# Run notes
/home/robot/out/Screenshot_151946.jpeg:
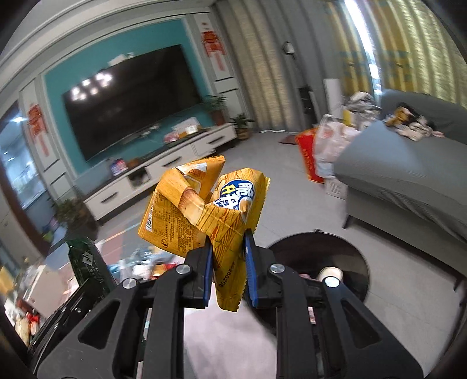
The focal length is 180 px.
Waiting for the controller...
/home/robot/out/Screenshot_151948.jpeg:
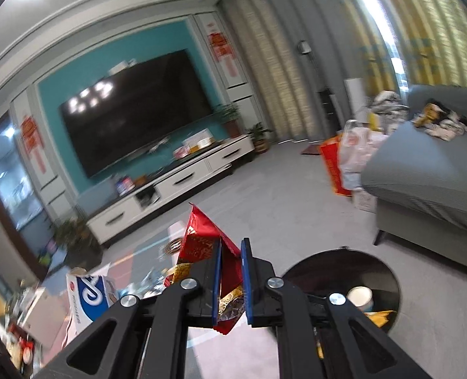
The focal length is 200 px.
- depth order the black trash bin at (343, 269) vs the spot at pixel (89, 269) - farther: The spot at pixel (89, 269).
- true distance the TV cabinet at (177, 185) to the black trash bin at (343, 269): 188.5 centimeters.
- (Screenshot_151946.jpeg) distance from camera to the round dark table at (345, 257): 29.2 centimeters.
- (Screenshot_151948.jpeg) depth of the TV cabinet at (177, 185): 202.7 centimeters.
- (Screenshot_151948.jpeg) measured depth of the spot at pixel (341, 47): 126.5 centimeters.
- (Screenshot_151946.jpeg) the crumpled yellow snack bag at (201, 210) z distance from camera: 10.2 centimeters.
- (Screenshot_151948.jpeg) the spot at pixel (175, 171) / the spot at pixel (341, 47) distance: 203.7 centimeters.
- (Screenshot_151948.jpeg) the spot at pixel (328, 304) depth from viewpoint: 6.0 centimeters.
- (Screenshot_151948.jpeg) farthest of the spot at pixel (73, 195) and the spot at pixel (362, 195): The spot at pixel (73, 195).
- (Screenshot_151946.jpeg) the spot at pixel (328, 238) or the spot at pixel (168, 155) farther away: The spot at pixel (168, 155).
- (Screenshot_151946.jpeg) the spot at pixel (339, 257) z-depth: 30.9 centimeters.
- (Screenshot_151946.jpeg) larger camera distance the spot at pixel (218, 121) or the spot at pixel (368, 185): The spot at pixel (218, 121).
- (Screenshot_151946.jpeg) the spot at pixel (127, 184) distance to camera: 174.3 centimeters.
